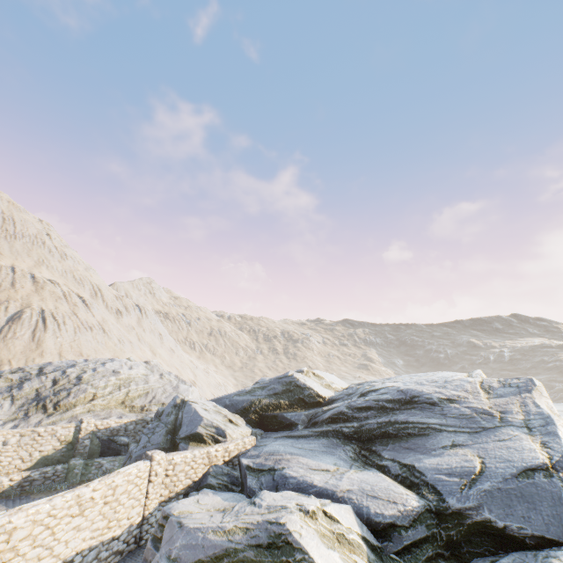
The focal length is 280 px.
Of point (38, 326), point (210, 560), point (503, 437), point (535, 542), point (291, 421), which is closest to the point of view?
point (210, 560)

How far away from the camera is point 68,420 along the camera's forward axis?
2019 centimetres

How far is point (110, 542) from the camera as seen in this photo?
10234mm

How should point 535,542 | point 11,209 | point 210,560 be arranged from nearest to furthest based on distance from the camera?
point 210,560 < point 535,542 < point 11,209

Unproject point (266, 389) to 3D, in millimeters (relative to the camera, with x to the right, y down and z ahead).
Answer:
(-1091, 8099, 21156)

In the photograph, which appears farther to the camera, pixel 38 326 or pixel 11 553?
pixel 38 326

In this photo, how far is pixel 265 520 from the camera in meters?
7.49

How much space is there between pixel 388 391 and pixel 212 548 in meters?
13.0

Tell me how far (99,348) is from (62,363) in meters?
30.1

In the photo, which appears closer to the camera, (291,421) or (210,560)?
(210,560)

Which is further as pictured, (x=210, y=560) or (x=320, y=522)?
(x=320, y=522)

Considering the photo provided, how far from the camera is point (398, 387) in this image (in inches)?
662

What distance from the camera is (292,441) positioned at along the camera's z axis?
1622 cm

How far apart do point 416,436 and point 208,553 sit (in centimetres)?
1012

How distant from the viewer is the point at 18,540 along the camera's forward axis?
7.78 m

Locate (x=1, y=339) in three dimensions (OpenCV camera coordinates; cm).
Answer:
(-4196, 876, 4216)

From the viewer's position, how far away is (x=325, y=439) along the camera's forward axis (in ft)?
50.3

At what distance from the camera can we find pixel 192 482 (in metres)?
13.4

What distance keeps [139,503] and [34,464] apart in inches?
376

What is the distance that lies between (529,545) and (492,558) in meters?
1.10

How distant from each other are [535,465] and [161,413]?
18641 mm

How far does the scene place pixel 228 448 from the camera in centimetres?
1515

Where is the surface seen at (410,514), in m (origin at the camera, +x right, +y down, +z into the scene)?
(3.98, 7.19, 8.70)
